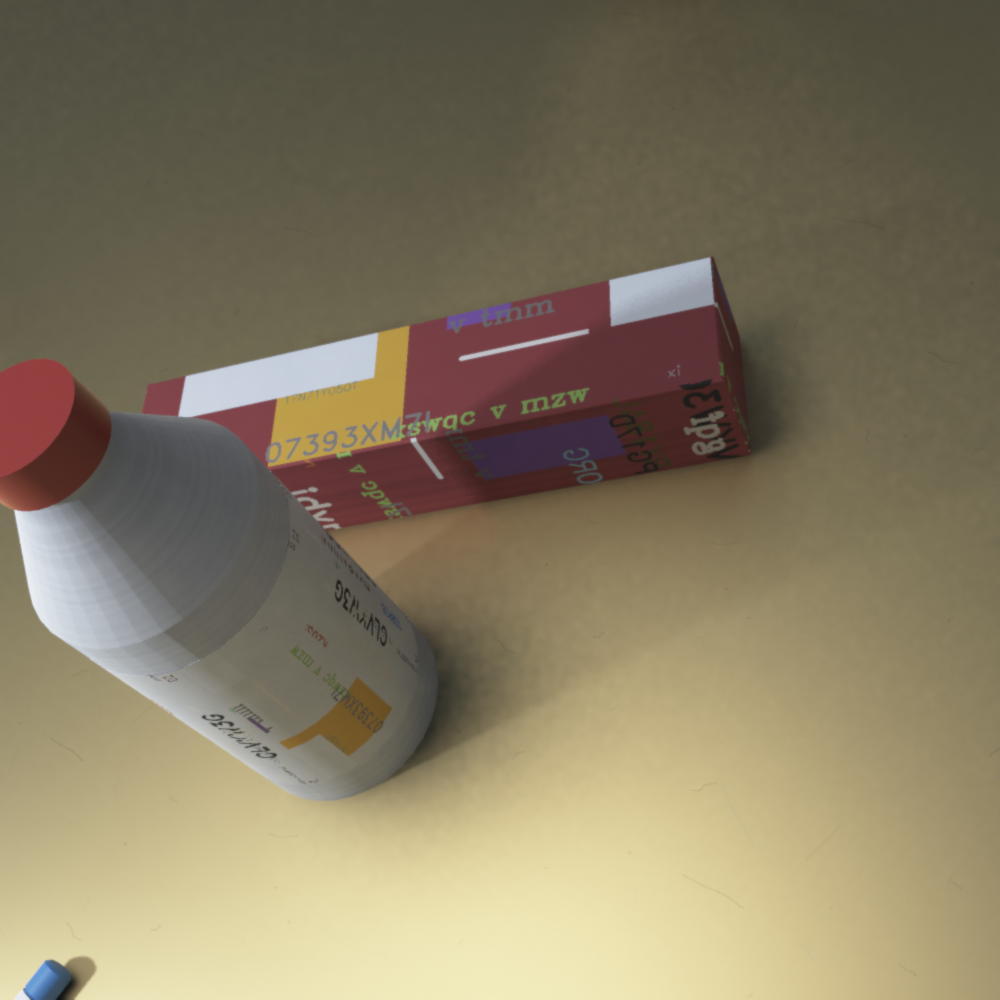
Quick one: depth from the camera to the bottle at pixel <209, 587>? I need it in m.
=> around 0.287 metres
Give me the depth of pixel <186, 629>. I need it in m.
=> around 0.289 metres
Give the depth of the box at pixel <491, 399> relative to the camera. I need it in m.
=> around 0.377 metres
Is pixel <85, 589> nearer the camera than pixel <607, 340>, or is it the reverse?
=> pixel <85, 589>
